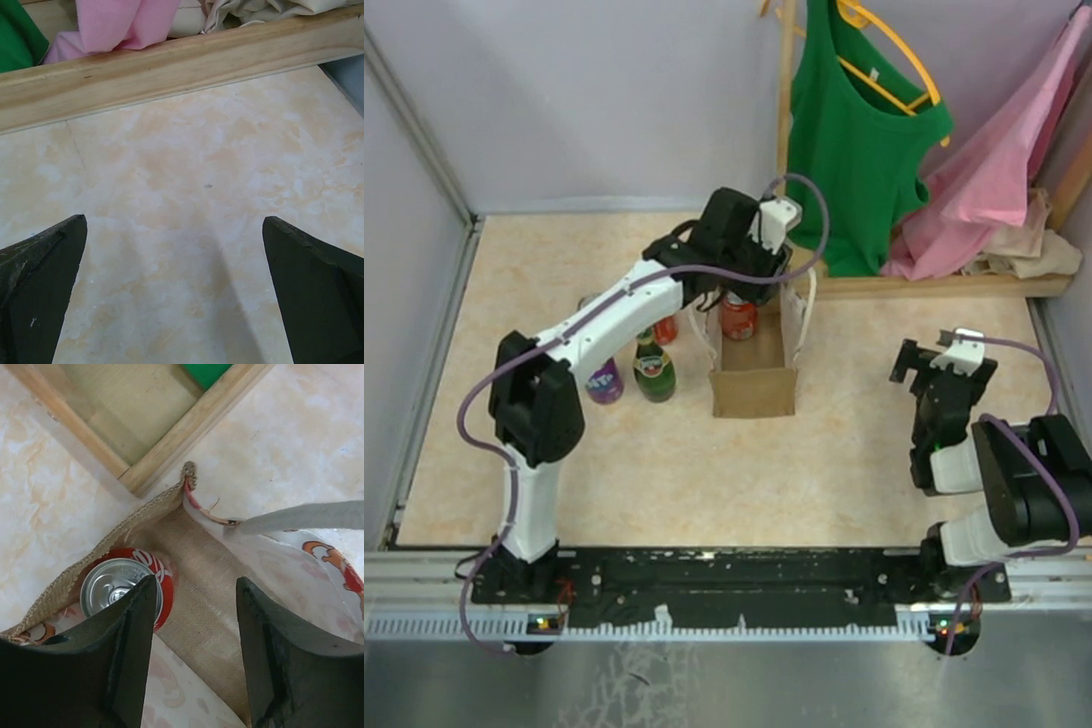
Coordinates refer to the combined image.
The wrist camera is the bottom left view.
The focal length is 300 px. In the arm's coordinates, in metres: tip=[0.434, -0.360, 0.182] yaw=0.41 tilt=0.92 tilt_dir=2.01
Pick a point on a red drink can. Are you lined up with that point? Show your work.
Red drink can: pixel (119, 585)
Going straight down, the gripper lands at: (203, 571)
Offset right in the image ≈ -0.052 m
Offset up in the image ≈ -0.005 m
Image right, in the arm's axes = (cos(yaw), sin(yaw)) = (cos(0.41), sin(0.41)) = (0.917, 0.399)
Image up, in the arm's axes = (-sin(yaw), cos(yaw)) = (-0.399, 0.917)
Move = offset right · image right + offset up · image up = -0.052 · (0.917, 0.399) + (-0.005) · (-0.399, 0.917) = (-0.046, -0.025) m
Target = tip + move = (0.434, -0.360) + (-0.046, -0.025) = (0.388, -0.385) m
Length of the move = √((-0.046)² + (-0.025)²) = 0.052 m
Lined up (within 0.02 m)? 0.052 ≥ 0.02, so no
